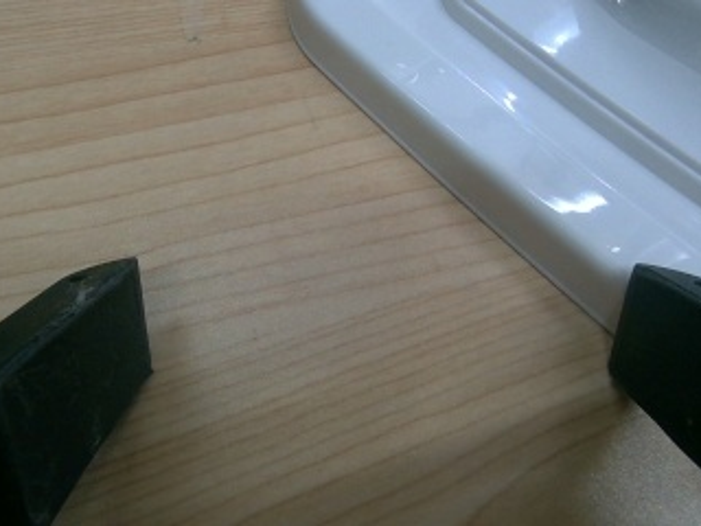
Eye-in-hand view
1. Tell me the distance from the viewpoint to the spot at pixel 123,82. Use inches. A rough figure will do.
About 5 inches from the camera.
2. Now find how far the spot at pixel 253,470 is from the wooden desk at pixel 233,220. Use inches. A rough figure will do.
Around 2 inches, point to point.
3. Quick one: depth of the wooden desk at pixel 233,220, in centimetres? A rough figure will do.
It's 11 centimetres away.
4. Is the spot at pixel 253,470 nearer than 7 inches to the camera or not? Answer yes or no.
Yes.
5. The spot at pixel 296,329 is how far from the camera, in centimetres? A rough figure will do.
I'd estimate 10 centimetres.
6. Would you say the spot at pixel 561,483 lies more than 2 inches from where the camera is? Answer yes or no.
Yes.
